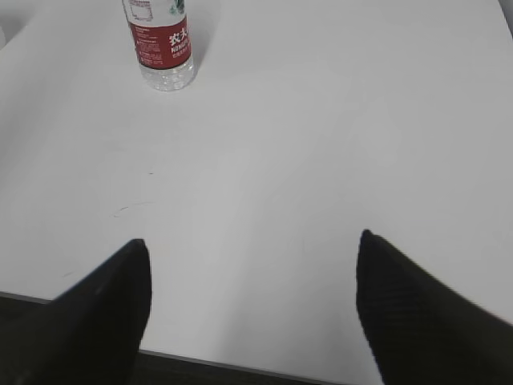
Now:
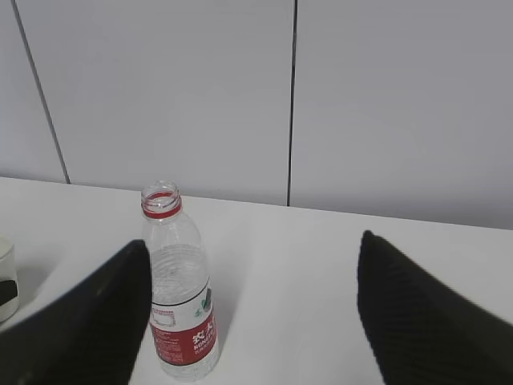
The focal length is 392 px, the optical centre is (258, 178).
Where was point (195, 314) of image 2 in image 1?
[170, 10]
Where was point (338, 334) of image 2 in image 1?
[299, 62]
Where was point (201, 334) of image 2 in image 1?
[177, 36]
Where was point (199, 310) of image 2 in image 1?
[173, 7]
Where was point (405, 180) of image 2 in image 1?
out of view
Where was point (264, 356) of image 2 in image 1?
[234, 75]
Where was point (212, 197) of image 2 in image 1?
out of view
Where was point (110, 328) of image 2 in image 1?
on the gripper
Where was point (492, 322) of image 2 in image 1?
on the gripper
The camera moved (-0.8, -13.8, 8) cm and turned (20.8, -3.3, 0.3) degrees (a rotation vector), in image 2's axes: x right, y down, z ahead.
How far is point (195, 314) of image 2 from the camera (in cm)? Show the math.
Same point in image 1: (170, 10)
Lens distortion: small
With the camera's turn undone = (170, 10) rotated by (-20.8, 3.3, -0.3) degrees = (199, 163)
Disparity in y = 163 - 314 = -151 px
Pixels from centre = 163 - 178 = -15 px
Depth = (focal length * move down - pixels from centre * move ahead) / disparity = (392 * (-13.8) - (-15) * 8) / (-151) = (-5409.6 - (-120)) / (-151) = -5289.6 / (-151) = 35.0 cm
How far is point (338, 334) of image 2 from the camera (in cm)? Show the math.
Same point in image 1: (299, 62)
Lens distortion: small
With the camera's turn undone = (299, 62) rotated by (-20.8, 3.3, -0.3) degrees = (320, 207)
Disparity in y = 207 - 334 = -127 px
Pixels from centre = 207 - 178 = 29 px
Depth = (focal length * move down - pixels from centre * move ahead) / disparity = (392 * (-13.8) - 29 * 8) / (-127) = (-5409.6 - 232) / (-127) = -5641.6 / (-127) = 44.4 cm
